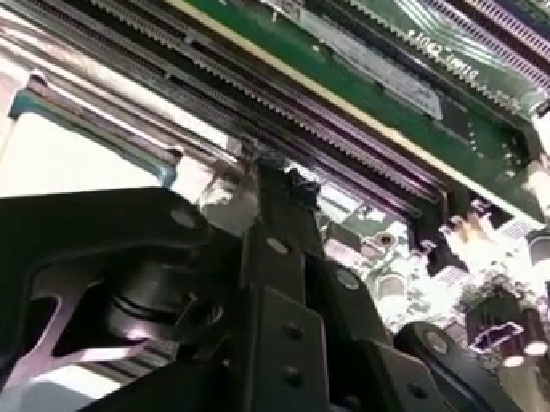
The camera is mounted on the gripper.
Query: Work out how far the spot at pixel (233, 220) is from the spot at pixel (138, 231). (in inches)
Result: Somewhere around 1.5 inches.
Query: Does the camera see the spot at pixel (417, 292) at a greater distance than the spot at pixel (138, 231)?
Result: yep
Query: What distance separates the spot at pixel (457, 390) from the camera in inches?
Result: About 4.3 inches from the camera.
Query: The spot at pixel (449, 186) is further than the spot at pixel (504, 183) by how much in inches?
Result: The spot at pixel (449, 186) sits 1.1 inches further back.
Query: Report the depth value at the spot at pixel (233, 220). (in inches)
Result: Its depth is about 5.4 inches.
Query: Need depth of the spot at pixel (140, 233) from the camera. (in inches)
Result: Close to 4.0 inches.
